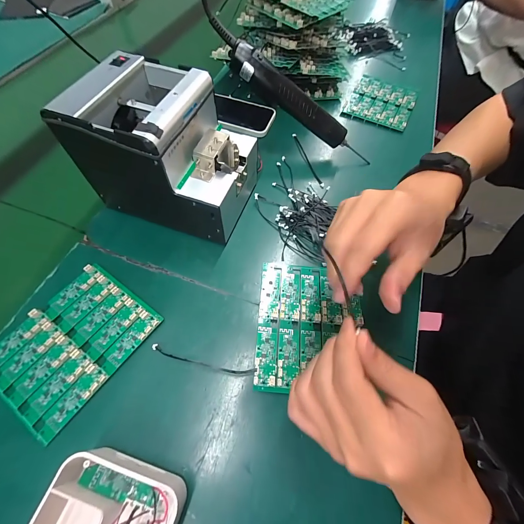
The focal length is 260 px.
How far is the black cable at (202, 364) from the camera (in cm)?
28.3
